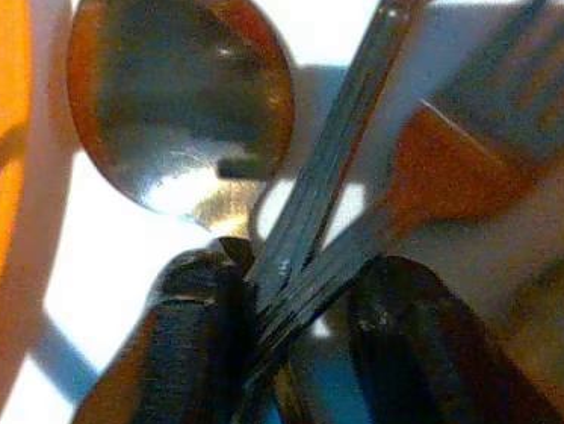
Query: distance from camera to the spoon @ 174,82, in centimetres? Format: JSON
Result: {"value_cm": 10.5}
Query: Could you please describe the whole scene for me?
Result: Two dark gripper fingers are at the bottom of the view, close around some shiny metal cutlery, including a spoon and a fork. Behind them is a bright white surface with bluish-grey shadows, and part of something orange shows at the left edge. The picture is rather blurry and grainy.
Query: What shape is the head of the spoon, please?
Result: Rounded oval
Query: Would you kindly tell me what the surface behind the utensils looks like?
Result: Bright white, with bluish-grey shadows
